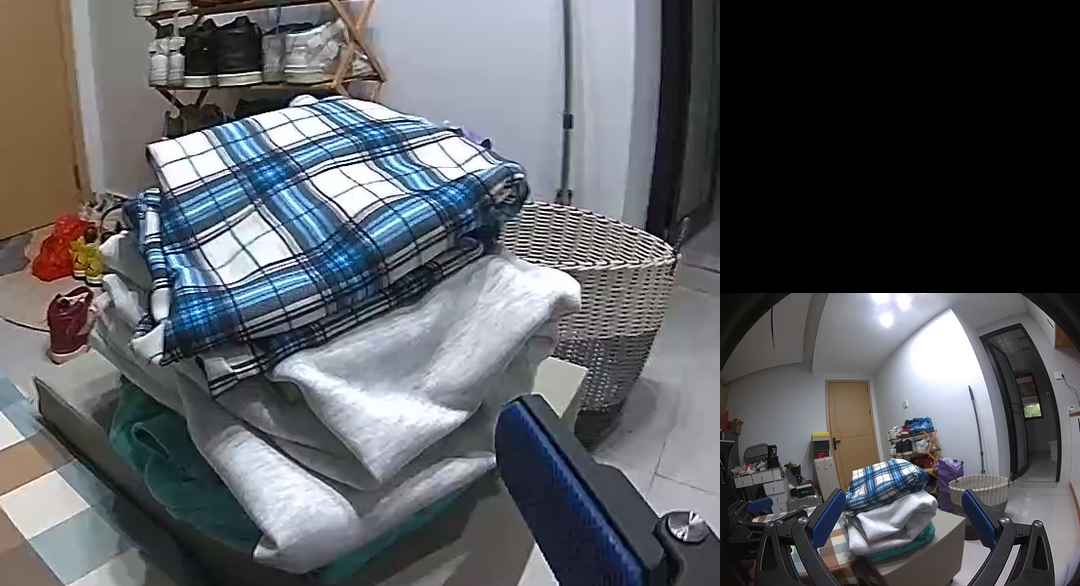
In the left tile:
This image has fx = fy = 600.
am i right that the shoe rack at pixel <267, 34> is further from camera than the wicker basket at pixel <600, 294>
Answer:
Yes.
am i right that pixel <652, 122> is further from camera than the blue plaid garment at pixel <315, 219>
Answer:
Yes.
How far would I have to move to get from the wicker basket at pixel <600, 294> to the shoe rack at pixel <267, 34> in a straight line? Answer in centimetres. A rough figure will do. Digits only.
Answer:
95
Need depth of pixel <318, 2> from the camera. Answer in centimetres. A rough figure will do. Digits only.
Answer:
126
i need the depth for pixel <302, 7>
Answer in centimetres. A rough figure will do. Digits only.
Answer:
129
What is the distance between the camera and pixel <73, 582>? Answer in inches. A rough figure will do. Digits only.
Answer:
14
